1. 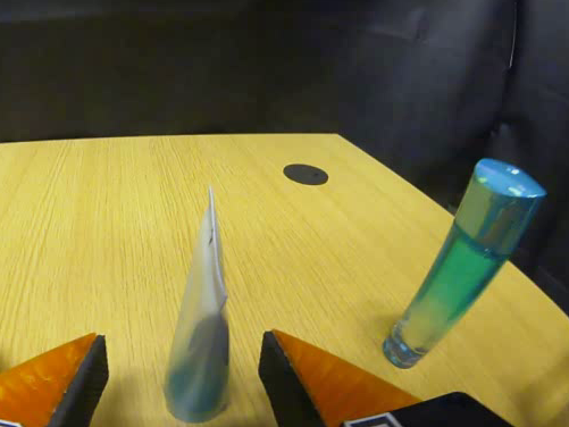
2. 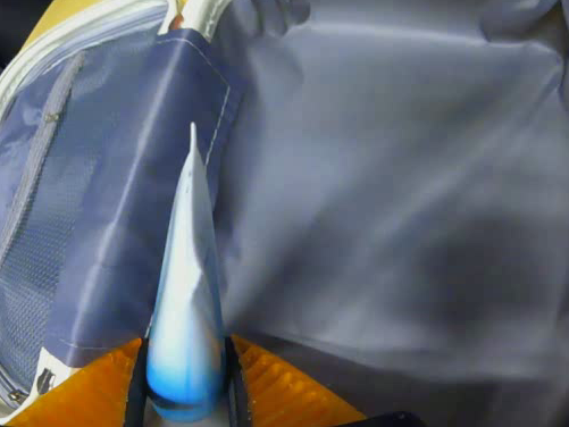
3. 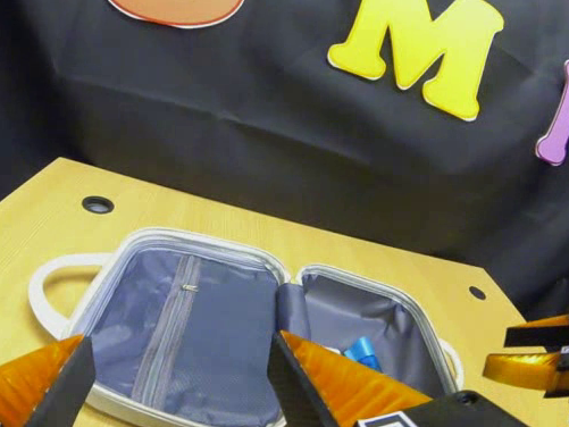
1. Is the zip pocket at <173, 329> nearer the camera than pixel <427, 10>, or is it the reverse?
The zip pocket at <173, 329>.
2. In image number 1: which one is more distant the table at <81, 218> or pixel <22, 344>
The table at <81, 218>.
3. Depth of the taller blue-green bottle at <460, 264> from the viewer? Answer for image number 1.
Around 15.4 cm.
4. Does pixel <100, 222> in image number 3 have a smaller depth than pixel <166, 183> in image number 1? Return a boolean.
False
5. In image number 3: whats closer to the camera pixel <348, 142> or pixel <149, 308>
Pixel <149, 308>.
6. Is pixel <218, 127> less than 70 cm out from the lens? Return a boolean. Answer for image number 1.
True
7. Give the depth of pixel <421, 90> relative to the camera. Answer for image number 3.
Around 61.2 cm.
